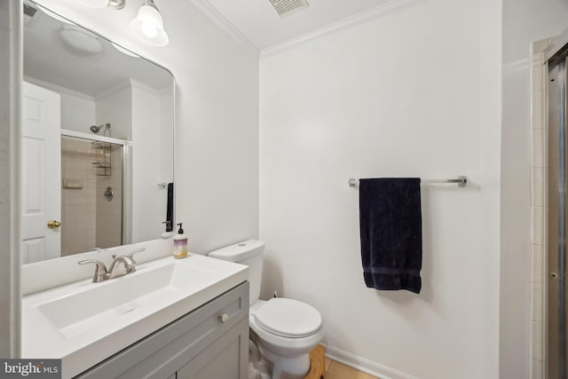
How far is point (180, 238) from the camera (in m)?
1.152
